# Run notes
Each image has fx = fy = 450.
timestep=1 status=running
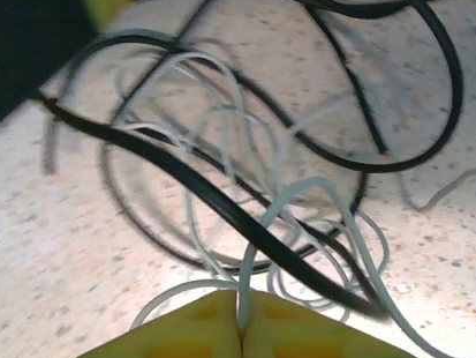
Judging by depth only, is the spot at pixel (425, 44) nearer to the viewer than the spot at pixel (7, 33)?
No
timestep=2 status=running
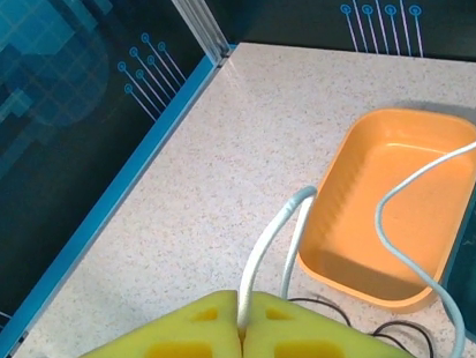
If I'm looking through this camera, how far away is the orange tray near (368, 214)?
Its depth is about 0.58 meters.
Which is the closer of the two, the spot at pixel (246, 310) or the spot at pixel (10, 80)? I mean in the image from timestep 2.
The spot at pixel (246, 310) sits closer.
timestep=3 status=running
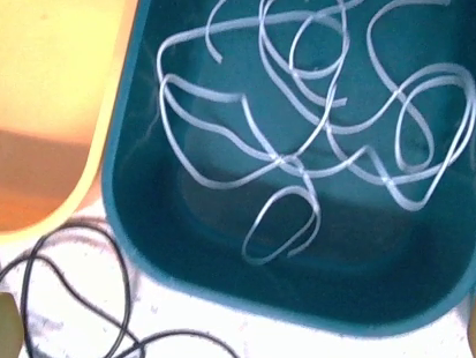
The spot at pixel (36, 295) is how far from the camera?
It's about 0.27 meters away.
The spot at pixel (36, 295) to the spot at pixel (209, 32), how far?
It comes to 0.19 meters.
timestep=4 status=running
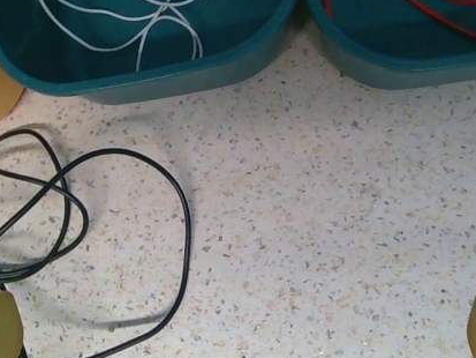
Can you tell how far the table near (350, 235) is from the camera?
Roughly 0.25 meters.
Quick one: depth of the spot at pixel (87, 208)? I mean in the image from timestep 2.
Close to 0.83 meters.
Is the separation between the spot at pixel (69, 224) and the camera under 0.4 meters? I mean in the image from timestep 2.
No
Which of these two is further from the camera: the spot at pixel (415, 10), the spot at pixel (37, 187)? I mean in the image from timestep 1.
It would be the spot at pixel (37, 187).
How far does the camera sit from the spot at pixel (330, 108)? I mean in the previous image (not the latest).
Maybe 0.24 meters.
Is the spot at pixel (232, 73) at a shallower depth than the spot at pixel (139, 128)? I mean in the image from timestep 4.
Yes
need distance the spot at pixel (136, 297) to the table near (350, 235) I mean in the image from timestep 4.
0.13 meters or so.
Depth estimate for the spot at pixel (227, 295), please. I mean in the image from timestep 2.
0.09 meters, roughly.
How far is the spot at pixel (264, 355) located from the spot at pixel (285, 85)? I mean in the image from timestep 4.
approx 0.15 meters
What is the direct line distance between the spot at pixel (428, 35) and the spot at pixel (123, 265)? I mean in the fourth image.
Best guess: 0.22 meters.
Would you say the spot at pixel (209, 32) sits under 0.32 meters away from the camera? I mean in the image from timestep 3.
Yes
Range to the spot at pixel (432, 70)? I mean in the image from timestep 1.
The spot at pixel (432, 70) sits about 0.16 meters away.
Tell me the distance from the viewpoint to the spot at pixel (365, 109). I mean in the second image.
It's roughly 0.68 meters from the lens.
